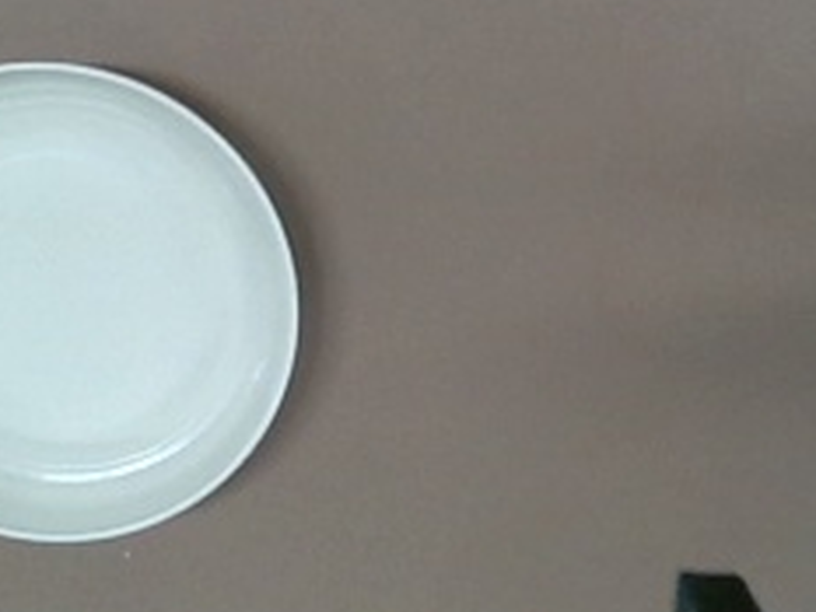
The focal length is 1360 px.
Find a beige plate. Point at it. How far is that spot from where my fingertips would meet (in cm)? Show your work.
Where the fingertips would meet: pixel (287, 603), depth ≈ 16.4 cm
Beige plate: pixel (47, 302), depth ≈ 55.7 cm
Ahead = object depth − fingertip depth = 55.7 − 16.4 = 39.3 cm
Right of the fingertips ≈ -12.5 cm
Down from the fingertips ≈ 1.9 cm
Total distance = √(ahead² + right² + down²) = √(39.3² + (-12.5)² + 1.9²) = 41.3 cm
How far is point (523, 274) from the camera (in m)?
0.556
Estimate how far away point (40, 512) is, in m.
0.561
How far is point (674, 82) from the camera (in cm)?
54.2
